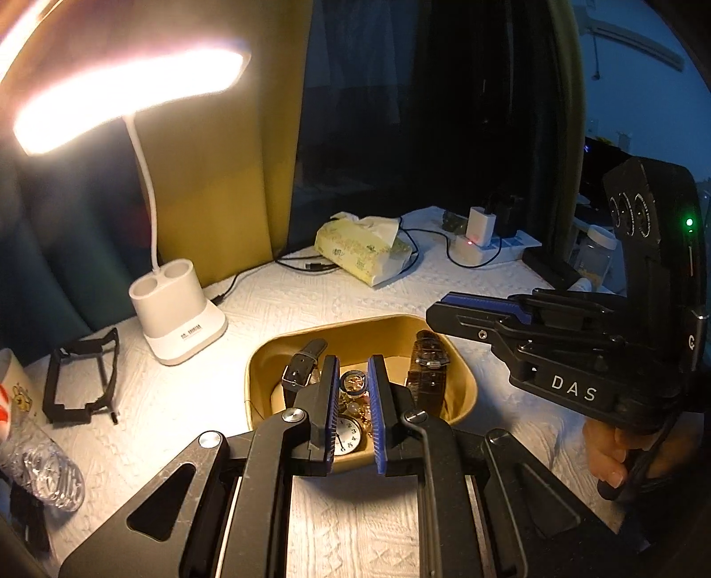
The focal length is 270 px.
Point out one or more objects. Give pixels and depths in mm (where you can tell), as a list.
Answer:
- tray (462, 383): 195 mm
- ring (354, 383)

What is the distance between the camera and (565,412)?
19.7 centimetres

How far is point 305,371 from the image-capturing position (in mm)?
169

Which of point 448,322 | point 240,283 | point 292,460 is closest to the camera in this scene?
point 292,460

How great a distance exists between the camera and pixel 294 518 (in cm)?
14.0

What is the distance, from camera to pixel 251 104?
0.252 metres

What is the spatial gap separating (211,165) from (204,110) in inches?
2.79

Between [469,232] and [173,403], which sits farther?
[469,232]

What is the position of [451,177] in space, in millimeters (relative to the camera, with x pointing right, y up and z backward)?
(326, 373, -803)

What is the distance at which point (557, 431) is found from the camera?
18.1 centimetres

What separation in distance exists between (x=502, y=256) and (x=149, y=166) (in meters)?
0.552

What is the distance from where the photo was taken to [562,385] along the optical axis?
0.076 m

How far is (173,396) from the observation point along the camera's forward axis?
0.214m

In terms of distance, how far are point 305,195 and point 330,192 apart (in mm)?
58

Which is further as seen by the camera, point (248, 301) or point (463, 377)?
point (248, 301)

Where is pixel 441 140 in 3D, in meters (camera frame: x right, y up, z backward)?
(0.276, 0.467, -0.730)

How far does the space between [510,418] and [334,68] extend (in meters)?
0.645

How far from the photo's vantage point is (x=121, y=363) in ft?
0.764
